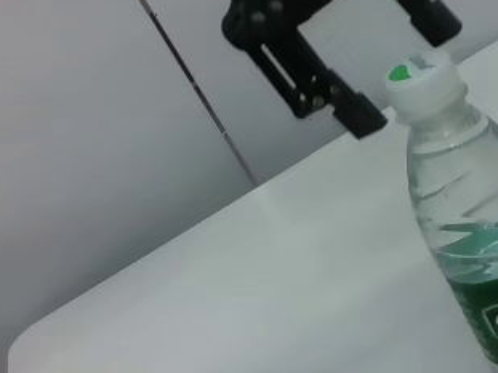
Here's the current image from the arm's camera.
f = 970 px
Prompt: Does the bottle cap at [426, 84] fit in 3 in of space side to side? Return JSON.
Response: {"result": true}

Prompt: distance from camera to the bottle cap at [426, 84], in inches? Round it. Return JSON.
Response: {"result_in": 16}

